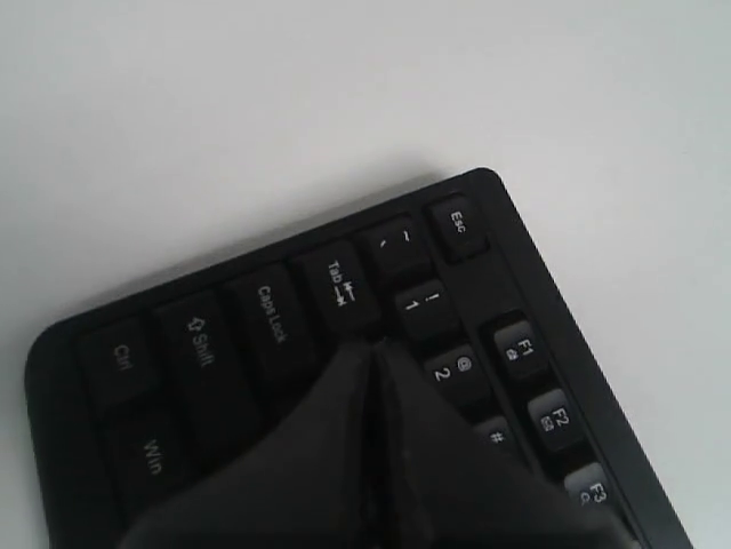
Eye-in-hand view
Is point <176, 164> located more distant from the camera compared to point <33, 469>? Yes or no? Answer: yes
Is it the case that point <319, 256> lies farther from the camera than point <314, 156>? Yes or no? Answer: no
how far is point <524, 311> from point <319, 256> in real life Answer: roughly 5.8 cm
